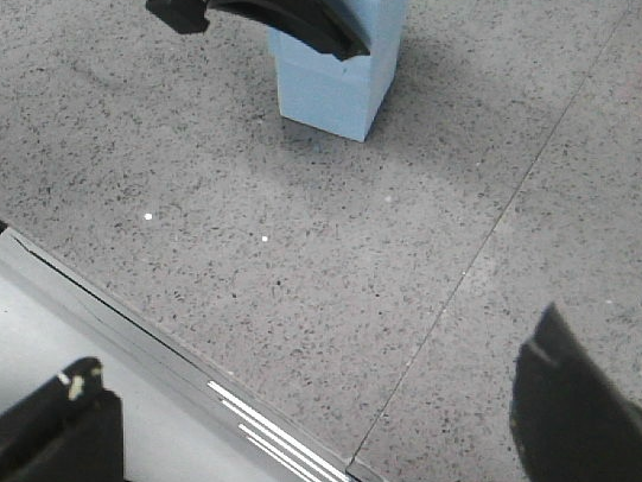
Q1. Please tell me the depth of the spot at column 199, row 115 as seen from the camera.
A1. The spot at column 199, row 115 lies at roughly 15.2 inches from the camera.

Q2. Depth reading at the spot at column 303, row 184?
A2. Seen from the camera, the spot at column 303, row 184 lies at a depth of 14.3 inches.

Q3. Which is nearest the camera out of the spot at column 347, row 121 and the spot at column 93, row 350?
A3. Of the spot at column 347, row 121 and the spot at column 93, row 350, the camera is closer to the spot at column 347, row 121.

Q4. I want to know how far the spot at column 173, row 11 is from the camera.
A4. Judging by eye, the spot at column 173, row 11 is 9.2 inches from the camera.

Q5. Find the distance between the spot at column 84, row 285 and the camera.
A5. The z-distance from the camera to the spot at column 84, row 285 is 13.6 inches.

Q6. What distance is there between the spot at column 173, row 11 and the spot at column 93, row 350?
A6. The straight-line distance between the spot at column 173, row 11 and the spot at column 93, row 350 is 38.2 inches.

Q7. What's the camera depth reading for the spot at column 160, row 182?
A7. The estimated depth of the spot at column 160, row 182 from the camera is 14.3 inches.

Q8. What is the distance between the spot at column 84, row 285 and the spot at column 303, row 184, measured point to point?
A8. The 3D distance between the spot at column 84, row 285 and the spot at column 303, row 184 comes to 5.7 inches.

